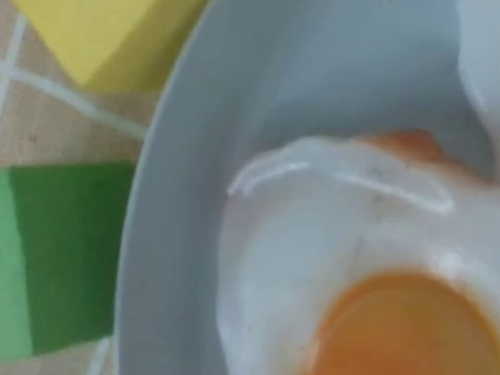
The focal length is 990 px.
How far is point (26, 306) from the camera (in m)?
0.180
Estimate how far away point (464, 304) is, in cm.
14.3
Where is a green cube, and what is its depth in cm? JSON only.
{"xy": [6, 235], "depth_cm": 18.4}
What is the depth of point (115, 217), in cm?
20.6
